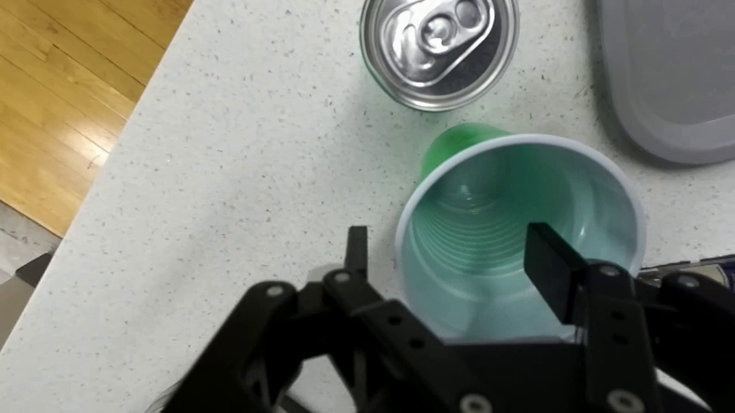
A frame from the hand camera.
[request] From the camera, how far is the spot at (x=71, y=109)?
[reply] 119.8 centimetres
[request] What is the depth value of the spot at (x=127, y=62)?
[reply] 113.8 centimetres
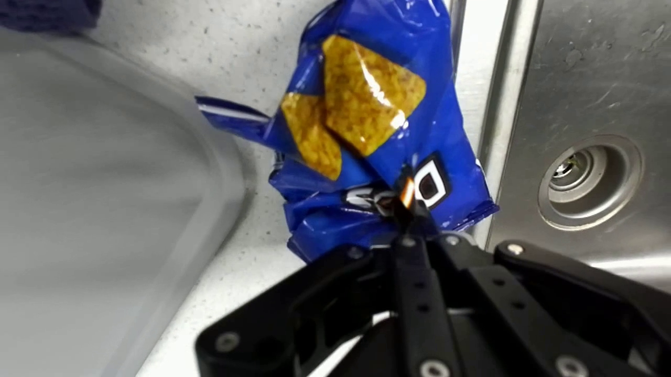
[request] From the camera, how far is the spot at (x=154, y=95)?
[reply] 17.9 centimetres
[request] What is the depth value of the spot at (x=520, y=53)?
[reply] 20.8 centimetres
